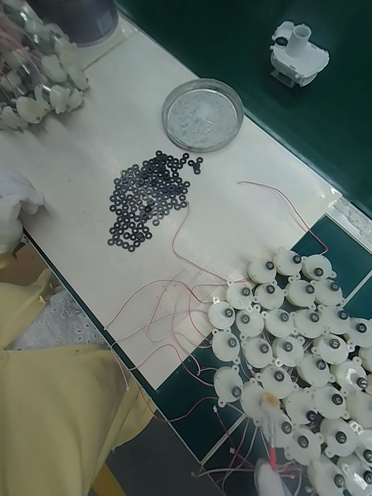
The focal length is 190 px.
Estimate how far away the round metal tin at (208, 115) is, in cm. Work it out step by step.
Edge pixels: (161, 115), (244, 115)
Real size ≈ 13.6 cm
Size in the image = 244 − 161 = 83 px
Distance from the camera = focal length × real size / size in the image = 190 × 13.6 / 83 = 31.1 cm
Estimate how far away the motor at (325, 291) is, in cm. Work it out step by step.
Edge pixels: (314, 293), (342, 293)
Real size ≈ 3.6 cm
Size in the image = 342 − 314 = 28 px
Distance from the camera = focal length × real size / size in the image = 190 × 3.6 / 28 = 24.4 cm
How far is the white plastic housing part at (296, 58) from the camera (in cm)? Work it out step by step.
Edge pixels: (290, 21), (290, 87)
Real size ≈ 11.1 cm
Size in the image = 87 − 21 = 66 px
Distance from the camera = focal length × real size / size in the image = 190 × 11.1 / 66 = 32.0 cm
